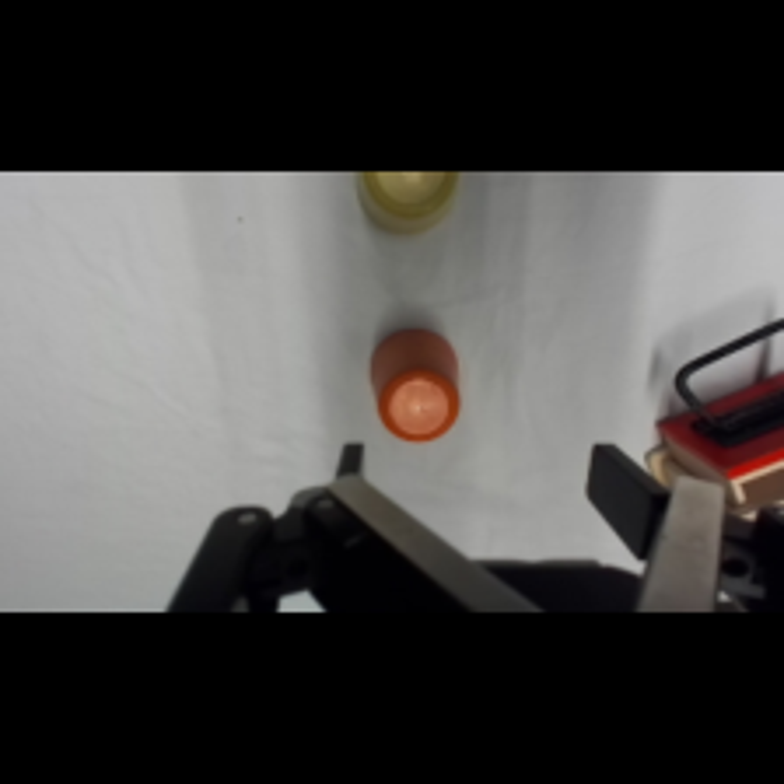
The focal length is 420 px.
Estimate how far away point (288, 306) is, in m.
0.353
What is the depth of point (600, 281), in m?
0.347
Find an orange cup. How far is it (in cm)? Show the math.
Location: (414, 372)
Edge pixels: (376, 388), (456, 382)
Size in pixels = √((456 - 376)² + (388 - 382)²) = 80 px
Real size ≈ 5.8 cm
Distance from the camera = focal length · real size / size in pixels = 420 · 5.8 / 80 = 30.4 cm
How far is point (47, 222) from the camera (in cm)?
33.1
